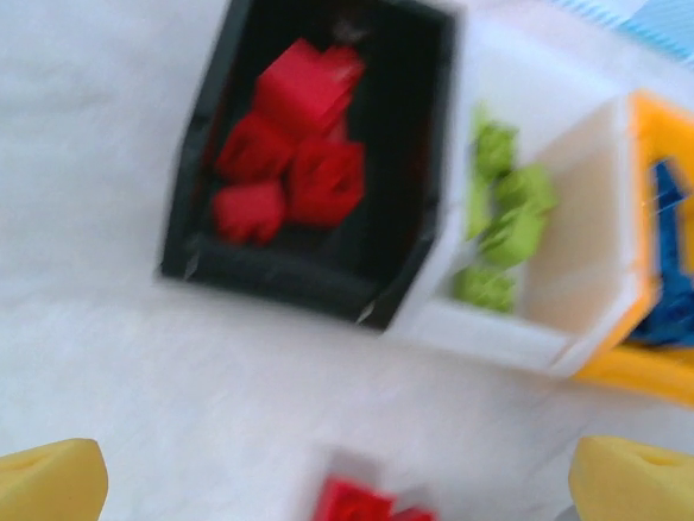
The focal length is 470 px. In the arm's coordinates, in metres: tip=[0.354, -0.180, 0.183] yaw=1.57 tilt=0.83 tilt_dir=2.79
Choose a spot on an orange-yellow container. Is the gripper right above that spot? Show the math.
Orange-yellow container: pixel (681, 375)
Going straight down, the gripper lands at: (223, 448)
Gap right in the image ≈ 0.273 m
Gap up in the image ≈ 0.040 m
Image right, in the arm's axes = (cos(yaw), sin(yaw)) = (cos(1.57), sin(1.57)) = (0.001, 1.000)
Image up, in the arm's axes = (-sin(yaw), cos(yaw)) = (-1.000, 0.001)
Move = gap right × image right + gap up × image up = 0.273 × (0.001, 1.000) + 0.040 × (-1.000, 0.001) = (-0.040, 0.273) m
New position = tip + move = (0.354, -0.180) + (-0.040, 0.273) = (0.314, 0.093) m
Distance to move = √((-0.040)² + 0.273²) = 0.276 m
Lined up (within 0.02 m)? 0.276 ≥ 0.02, so no
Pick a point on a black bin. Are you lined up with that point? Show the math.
Black bin: pixel (338, 272)
Going straight down, the gripper lands at: (223, 448)
Gap right in the image ≈ 0.045 m
Gap up in the image ≈ 0.084 m
Image right, in the arm's axes = (cos(yaw), sin(yaw)) = (cos(1.57), sin(1.57)) = (0.001, 1.000)
Image up, in the arm's axes = (-sin(yaw), cos(yaw)) = (-1.000, 0.001)
Move = gap right × image right + gap up × image up = 0.045 × (0.001, 1.000) + 0.084 × (-1.000, 0.001) = (-0.084, 0.045) m
New position = tip + move = (0.354, -0.180) + (-0.084, 0.045) = (0.270, -0.135) m
Distance to move = √((-0.084)² + 0.045²) = 0.095 m
Lined up (within 0.02 m)? 0.095 ≥ 0.02, so no
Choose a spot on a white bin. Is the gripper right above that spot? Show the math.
White bin: pixel (579, 284)
Going straight down, the gripper lands at: (223, 448)
Gap right in the image ≈ 0.195 m
Gap up in the image ≈ 0.091 m
Image right, in the arm's axes = (cos(yaw), sin(yaw)) = (cos(1.57), sin(1.57)) = (0.001, 1.000)
Image up, in the arm's axes = (-sin(yaw), cos(yaw)) = (-1.000, 0.001)
Move = gap right × image right + gap up × image up = 0.195 × (0.001, 1.000) + 0.091 × (-1.000, 0.001) = (-0.091, 0.195) m
New position = tip + move = (0.354, -0.180) + (-0.091, 0.195) = (0.263, 0.015) m
Distance to move = √((-0.091)² + 0.195²) = 0.215 m
Lined up (within 0.02 m)? 0.215 ≥ 0.02, so no
